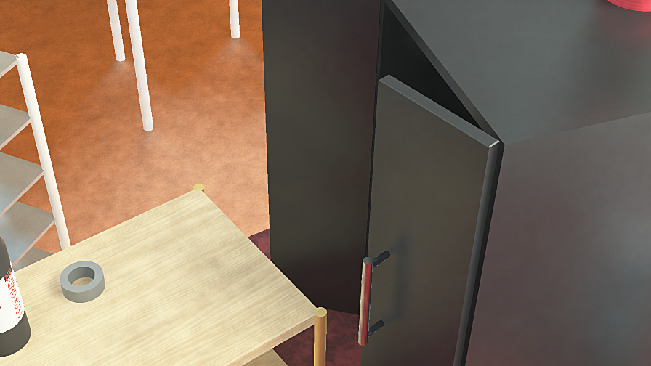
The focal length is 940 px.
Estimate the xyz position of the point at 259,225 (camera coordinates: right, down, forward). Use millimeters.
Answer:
(-171, 109, 2432)

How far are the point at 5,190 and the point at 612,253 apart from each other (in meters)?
1.317

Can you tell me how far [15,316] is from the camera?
1.044 metres

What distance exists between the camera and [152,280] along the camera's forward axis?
1155 millimetres

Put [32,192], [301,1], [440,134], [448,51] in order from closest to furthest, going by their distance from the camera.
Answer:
[440,134] < [448,51] < [301,1] < [32,192]

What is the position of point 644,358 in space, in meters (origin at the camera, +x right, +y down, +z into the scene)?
(0.386, 0.212, 1.143)

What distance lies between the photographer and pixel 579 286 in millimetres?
995

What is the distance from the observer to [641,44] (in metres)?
0.937

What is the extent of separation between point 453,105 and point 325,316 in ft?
0.980

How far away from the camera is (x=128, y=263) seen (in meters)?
1.177

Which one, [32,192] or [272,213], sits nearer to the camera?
[272,213]

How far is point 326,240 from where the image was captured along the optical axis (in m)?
1.282

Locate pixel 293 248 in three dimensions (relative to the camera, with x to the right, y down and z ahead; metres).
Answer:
(-0.045, 0.091, 1.308)

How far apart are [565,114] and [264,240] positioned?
0.722 metres

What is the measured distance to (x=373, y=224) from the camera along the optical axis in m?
1.006

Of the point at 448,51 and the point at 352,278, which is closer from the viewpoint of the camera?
the point at 448,51

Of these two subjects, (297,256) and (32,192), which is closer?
(297,256)

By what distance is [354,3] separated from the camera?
1.032 meters

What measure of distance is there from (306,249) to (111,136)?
1531mm

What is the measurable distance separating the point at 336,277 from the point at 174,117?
154.9 cm

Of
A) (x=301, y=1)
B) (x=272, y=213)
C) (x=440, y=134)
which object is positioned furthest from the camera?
(x=272, y=213)

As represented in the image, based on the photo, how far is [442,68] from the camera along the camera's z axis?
2.980 feet

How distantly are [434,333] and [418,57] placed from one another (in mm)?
314
